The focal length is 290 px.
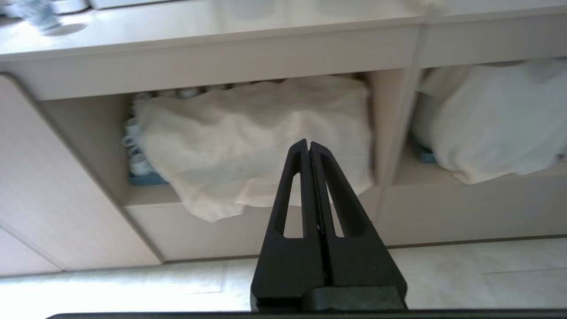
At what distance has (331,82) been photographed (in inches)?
34.71

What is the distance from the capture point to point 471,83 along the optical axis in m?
0.740

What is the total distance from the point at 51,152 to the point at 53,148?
1.8 cm

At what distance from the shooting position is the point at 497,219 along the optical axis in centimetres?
100.9

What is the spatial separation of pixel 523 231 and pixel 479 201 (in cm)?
32.6

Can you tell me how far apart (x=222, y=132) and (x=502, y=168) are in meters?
0.840

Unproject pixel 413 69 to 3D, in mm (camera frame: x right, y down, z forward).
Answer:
(271, -195, 606)

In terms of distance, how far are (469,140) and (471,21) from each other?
41.5 cm

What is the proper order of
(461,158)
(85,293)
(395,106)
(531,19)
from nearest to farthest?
(531,19)
(395,106)
(461,158)
(85,293)

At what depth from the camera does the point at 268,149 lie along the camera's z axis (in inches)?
33.14

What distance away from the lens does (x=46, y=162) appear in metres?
0.725

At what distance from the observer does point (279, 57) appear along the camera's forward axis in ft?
1.865

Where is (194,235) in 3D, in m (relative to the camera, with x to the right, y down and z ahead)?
(-0.323, 0.260, 1.013)

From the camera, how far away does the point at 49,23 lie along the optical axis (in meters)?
0.594

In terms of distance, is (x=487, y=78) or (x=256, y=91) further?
(x=256, y=91)

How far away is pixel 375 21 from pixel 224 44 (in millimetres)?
284

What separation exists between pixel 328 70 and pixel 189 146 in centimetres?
47.9

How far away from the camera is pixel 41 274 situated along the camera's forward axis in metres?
1.160

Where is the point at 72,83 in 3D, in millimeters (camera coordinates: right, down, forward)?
(-444, -163, 592)

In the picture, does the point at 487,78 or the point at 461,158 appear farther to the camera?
the point at 461,158

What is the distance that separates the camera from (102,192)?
2.668 feet

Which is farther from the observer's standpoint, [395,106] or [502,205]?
[502,205]

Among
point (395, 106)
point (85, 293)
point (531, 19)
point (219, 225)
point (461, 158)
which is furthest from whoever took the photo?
point (85, 293)
